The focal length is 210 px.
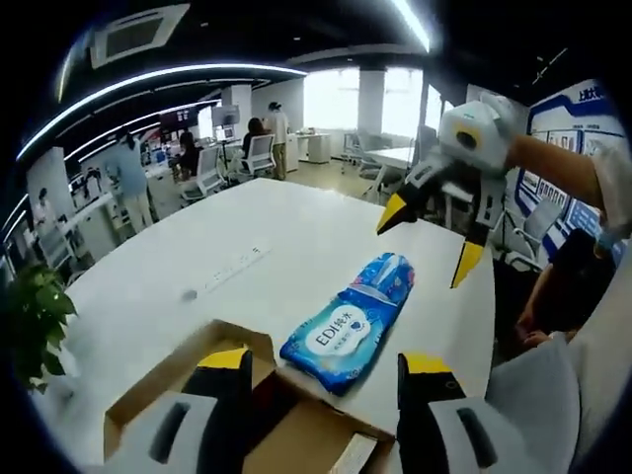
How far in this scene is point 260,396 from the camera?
188 mm

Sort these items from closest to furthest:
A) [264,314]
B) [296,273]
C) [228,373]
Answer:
[228,373] → [264,314] → [296,273]

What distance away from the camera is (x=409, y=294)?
41.0 cm

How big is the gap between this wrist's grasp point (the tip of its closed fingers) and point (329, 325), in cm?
19.2

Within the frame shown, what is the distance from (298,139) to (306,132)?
1.076 ft

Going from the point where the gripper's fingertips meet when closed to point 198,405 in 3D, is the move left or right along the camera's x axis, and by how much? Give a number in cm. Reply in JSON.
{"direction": "left", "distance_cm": 3.9}

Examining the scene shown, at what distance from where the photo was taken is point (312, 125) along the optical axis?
4.221 m

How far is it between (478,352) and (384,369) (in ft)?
0.640

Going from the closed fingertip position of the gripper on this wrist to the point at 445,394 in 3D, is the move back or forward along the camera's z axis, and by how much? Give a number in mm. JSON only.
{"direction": "back", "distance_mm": 64}

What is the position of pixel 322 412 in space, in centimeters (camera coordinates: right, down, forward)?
(-0.5, 21.0, 22.5)

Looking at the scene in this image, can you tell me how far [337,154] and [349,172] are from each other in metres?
0.947

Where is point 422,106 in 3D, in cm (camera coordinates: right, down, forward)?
(45.7, -71.7, 71.7)

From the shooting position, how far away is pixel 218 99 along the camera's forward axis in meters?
4.003

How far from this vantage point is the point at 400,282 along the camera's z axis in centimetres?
37.2

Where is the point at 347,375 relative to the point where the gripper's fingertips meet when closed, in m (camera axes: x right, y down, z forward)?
(0.030, 0.104, 0.114)

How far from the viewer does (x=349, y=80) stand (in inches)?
130.62

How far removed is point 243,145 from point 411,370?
3067mm

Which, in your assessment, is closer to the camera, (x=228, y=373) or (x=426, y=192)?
(x=228, y=373)

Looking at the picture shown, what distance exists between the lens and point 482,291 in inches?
16.02

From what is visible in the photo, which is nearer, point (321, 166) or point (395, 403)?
point (395, 403)

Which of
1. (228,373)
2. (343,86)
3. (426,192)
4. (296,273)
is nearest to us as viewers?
(228,373)

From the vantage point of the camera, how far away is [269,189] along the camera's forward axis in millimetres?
915

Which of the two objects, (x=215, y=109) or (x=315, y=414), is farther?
(x=215, y=109)

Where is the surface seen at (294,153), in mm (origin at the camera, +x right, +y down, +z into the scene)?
(-593, -1970, 3590)

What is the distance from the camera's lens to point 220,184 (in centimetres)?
224.6

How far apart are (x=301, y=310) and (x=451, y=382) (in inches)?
12.91

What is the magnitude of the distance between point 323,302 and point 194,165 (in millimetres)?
2392
